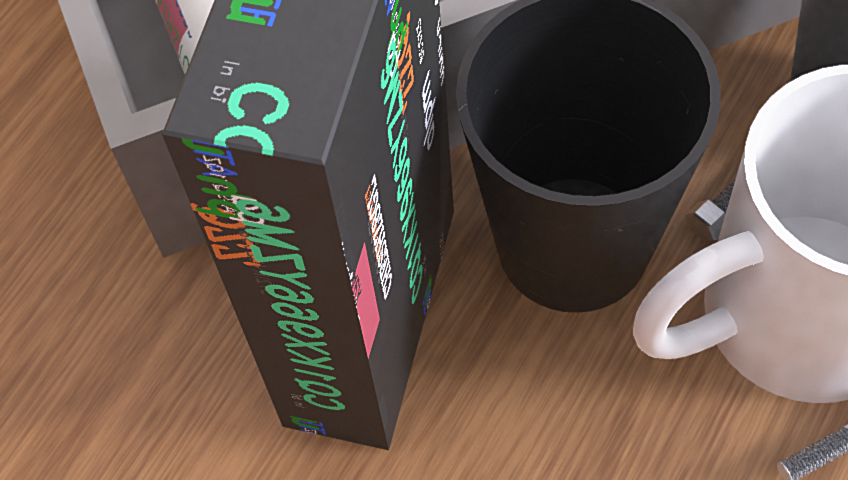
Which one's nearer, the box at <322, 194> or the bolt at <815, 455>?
box

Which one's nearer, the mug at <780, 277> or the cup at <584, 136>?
mug

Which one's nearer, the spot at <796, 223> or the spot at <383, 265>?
spot at <383, 265>

